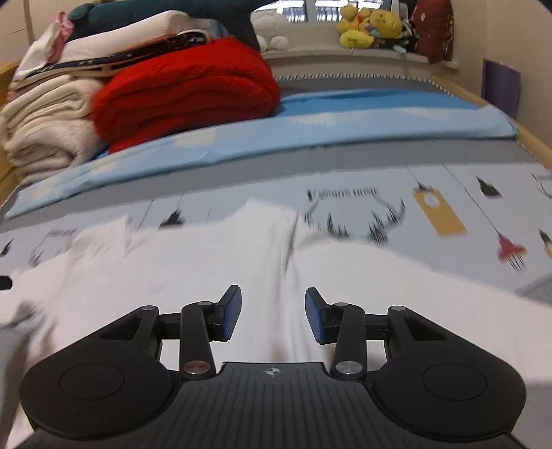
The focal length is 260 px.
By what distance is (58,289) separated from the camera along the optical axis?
0.33 meters

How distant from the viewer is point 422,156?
469 mm

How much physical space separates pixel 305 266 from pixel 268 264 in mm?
48

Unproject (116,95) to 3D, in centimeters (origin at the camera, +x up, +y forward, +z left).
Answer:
(38.4, 54.9, 44.0)

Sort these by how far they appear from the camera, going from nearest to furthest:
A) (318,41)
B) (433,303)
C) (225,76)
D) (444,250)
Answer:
(433,303) → (444,250) → (225,76) → (318,41)

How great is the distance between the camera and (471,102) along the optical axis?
0.69 meters

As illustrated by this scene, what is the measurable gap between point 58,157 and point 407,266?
3.400 feet

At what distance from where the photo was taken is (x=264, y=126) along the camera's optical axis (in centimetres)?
59.6

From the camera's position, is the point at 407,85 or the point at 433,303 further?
the point at 407,85

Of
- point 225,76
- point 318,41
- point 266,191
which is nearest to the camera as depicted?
point 266,191

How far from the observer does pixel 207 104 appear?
628 mm

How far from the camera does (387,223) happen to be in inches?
13.86

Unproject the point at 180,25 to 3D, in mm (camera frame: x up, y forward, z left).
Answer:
(631, 558, 283)

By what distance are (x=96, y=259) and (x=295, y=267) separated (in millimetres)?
340

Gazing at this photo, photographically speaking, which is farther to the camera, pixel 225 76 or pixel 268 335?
pixel 225 76

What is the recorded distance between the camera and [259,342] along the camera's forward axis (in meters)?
0.26

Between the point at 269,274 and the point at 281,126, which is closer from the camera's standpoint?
the point at 269,274

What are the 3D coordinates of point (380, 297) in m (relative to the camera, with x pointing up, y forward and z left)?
(-0.074, 0.272, -0.121)

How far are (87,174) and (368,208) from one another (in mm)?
716

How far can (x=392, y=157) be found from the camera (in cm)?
47.5

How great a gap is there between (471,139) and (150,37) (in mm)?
953

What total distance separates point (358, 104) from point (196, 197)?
1.830 ft

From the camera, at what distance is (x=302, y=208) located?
0.40 m
